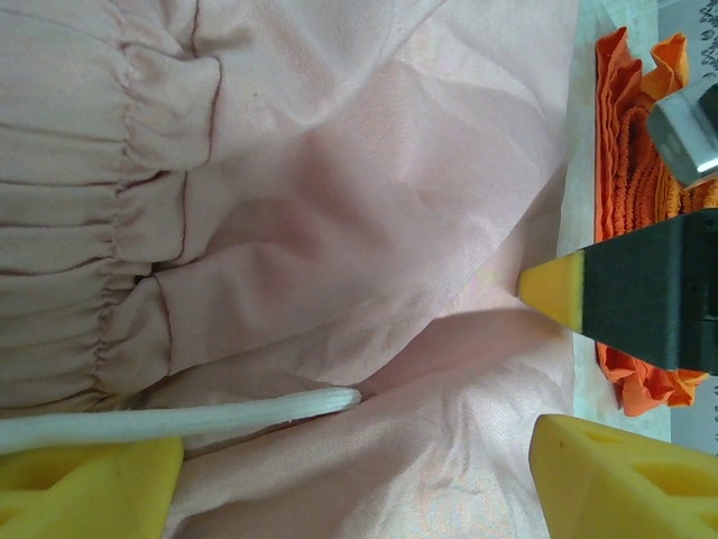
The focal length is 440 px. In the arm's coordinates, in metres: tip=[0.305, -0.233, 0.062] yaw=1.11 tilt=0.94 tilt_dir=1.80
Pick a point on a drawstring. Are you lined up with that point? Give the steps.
Drawstring: at (224, 418)
Spot straight below the gripper: (298, 418)
Error right in the image ≈ -0.020 m
Error up in the image ≈ 0.004 m
Image right, in the arm's axes = (cos(yaw), sin(yaw)) = (cos(1.11), sin(1.11)) = (0.445, 0.896)
Image up, in the arm's axes = (-sin(yaw), cos(yaw)) = (-0.896, 0.445)
Move = error right × image right + error up × image up = -0.020 × (0.445, 0.896) + 0.004 × (-0.896, 0.445) = (-0.012, -0.016) m
Target = tip + move = (0.305, -0.233) + (-0.012, -0.016) = (0.293, -0.249) m
Distance to move = √((-0.012)² + (-0.016)²) = 0.02000 m
Lined up (within 0.02 m)? 0.02000 ≥ 0.02, so no
